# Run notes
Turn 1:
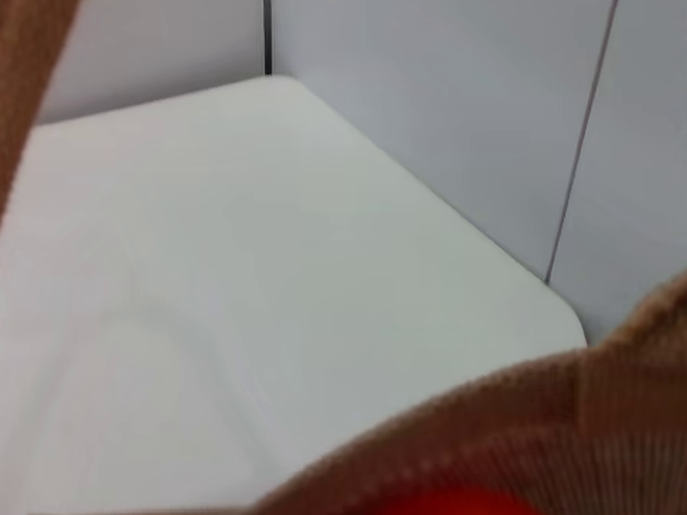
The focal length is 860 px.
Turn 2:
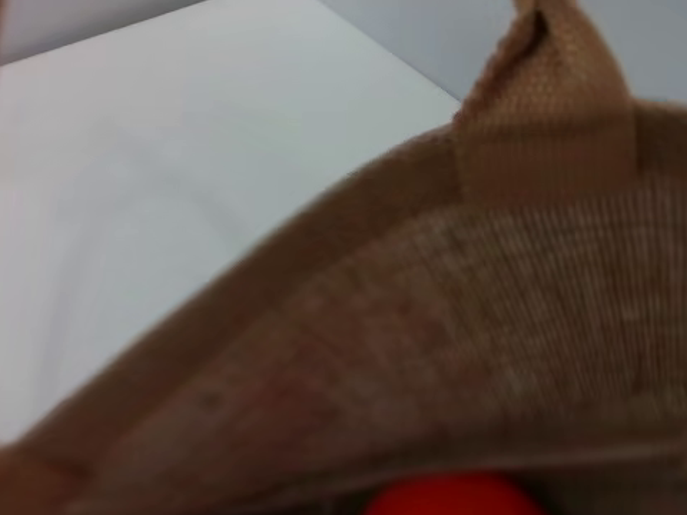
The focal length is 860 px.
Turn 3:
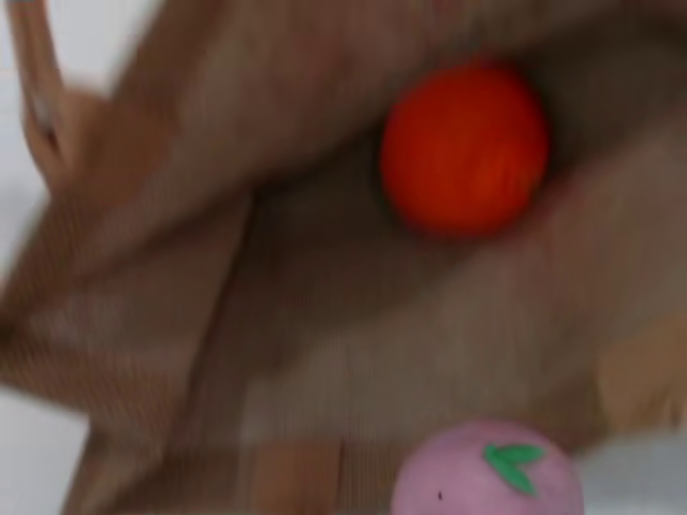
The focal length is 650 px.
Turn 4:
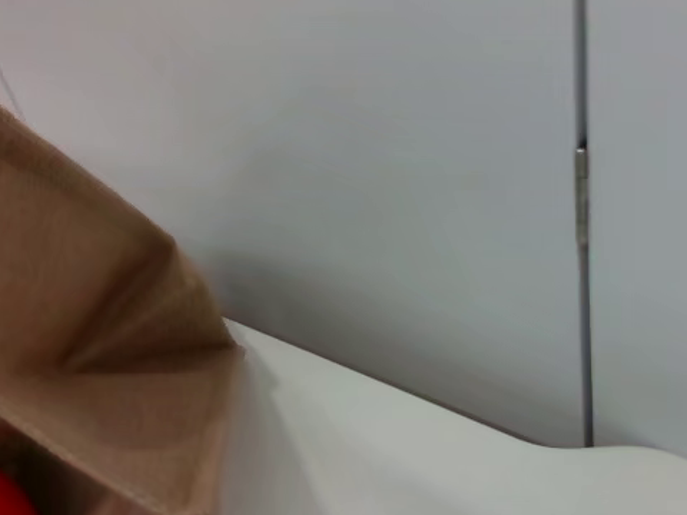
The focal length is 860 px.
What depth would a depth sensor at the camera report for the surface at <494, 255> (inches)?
14.6 inches
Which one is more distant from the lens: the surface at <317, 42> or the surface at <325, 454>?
The surface at <325, 454>
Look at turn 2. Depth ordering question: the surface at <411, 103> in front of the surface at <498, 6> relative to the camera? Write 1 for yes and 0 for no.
0
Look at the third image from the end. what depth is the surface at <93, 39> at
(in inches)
30.0 inches
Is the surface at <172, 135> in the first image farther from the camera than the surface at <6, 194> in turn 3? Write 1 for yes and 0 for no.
1
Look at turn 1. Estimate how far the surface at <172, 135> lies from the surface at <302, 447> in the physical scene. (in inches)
13.9 inches
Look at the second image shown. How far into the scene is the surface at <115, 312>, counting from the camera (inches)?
20.1 inches
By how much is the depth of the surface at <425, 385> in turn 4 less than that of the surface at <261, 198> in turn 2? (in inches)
4.5 inches
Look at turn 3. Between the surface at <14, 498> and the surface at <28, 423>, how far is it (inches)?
1.5 inches
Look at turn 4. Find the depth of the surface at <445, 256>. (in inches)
15.4 inches
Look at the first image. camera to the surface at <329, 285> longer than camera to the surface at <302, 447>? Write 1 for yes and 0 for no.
1
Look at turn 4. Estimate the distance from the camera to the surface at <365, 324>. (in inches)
18.5 inches
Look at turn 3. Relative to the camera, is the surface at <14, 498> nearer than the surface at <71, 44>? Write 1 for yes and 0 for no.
1
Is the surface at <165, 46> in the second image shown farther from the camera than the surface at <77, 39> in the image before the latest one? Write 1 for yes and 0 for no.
1
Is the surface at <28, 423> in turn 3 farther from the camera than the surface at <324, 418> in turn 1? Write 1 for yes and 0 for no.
0
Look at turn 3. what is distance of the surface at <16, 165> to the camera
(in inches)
17.4 inches
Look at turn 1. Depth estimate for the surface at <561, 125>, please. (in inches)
20.4 inches
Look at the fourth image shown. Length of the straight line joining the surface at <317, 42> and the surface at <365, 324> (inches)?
6.8 inches
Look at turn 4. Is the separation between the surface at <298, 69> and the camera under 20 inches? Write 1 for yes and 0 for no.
1
